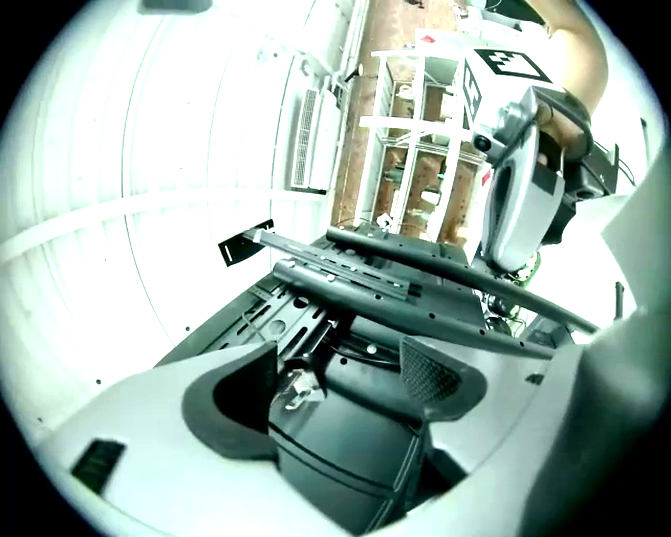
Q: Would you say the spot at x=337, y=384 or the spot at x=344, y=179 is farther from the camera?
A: the spot at x=344, y=179
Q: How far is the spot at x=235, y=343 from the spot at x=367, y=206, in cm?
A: 203 centimeters
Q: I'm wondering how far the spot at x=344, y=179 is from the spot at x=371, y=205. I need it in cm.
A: 64 centimeters
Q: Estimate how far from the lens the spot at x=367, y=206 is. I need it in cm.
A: 197 centimeters
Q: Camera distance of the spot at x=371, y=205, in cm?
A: 215 centimeters
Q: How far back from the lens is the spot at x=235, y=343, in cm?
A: 22 centimeters
